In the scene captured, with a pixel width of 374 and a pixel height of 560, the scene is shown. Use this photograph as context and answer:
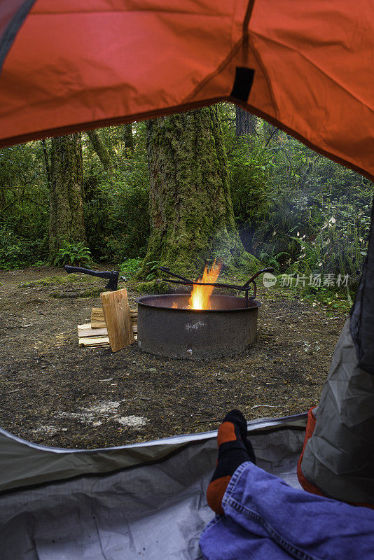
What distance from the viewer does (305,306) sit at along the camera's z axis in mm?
5113

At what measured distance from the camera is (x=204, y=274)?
412cm

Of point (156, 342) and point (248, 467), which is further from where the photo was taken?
point (156, 342)

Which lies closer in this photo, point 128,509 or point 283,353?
point 128,509

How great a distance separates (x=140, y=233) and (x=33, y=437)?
24.9 feet

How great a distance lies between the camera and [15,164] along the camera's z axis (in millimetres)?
12445

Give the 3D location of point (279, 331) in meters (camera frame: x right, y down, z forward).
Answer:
(0.91, 0.51, 4.23)

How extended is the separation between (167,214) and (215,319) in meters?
2.53

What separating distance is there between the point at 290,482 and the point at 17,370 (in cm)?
233

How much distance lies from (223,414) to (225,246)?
314 centimetres

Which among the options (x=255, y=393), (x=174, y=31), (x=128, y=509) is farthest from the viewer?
(x=255, y=393)

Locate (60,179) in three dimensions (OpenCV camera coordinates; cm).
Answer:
(-298, -237, 1009)

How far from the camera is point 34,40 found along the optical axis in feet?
3.85

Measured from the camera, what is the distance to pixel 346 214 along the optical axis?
5.55 m

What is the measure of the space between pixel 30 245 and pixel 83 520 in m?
11.1

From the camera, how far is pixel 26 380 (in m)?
3.12

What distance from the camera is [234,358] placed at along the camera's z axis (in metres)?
3.42

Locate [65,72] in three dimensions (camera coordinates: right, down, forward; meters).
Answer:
(-0.34, -0.58, 1.19)

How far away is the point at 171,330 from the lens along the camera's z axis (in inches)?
133

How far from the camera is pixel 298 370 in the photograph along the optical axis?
3.24 metres

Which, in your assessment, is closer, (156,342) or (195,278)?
(156,342)

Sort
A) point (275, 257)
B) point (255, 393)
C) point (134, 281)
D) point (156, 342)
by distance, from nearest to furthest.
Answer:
point (255, 393)
point (156, 342)
point (134, 281)
point (275, 257)

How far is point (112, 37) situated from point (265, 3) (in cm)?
51
